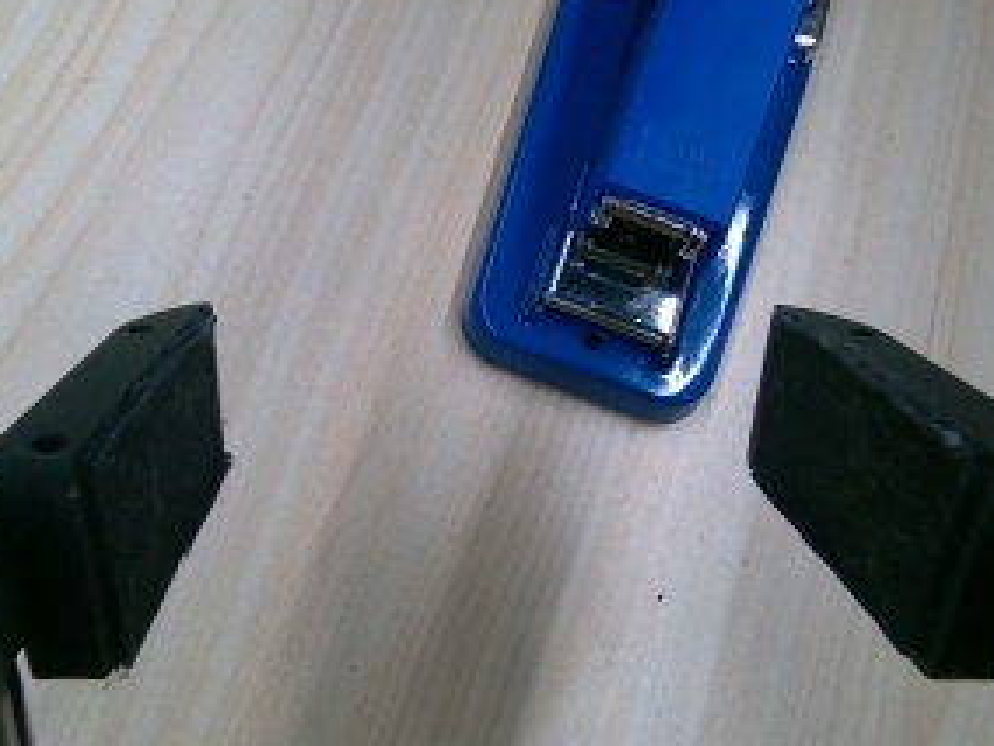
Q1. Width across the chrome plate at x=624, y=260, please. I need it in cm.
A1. 2.2 cm.

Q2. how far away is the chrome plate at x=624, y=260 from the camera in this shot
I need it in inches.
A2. 5.4 in.

